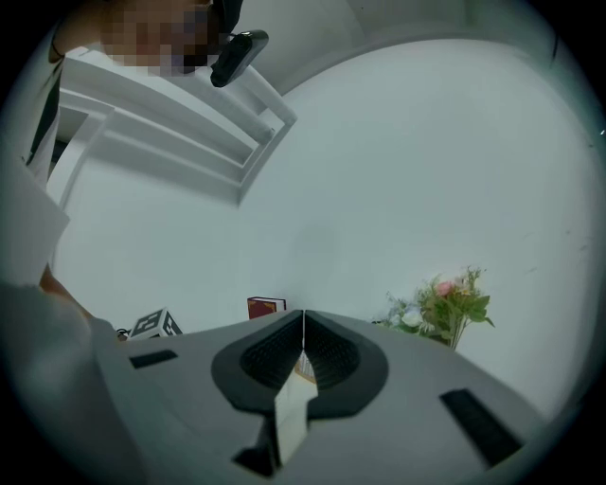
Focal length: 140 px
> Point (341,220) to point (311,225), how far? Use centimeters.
12.4
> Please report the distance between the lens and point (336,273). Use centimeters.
46.8
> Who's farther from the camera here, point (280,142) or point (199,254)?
point (280,142)
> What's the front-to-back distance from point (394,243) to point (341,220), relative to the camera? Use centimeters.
10.7
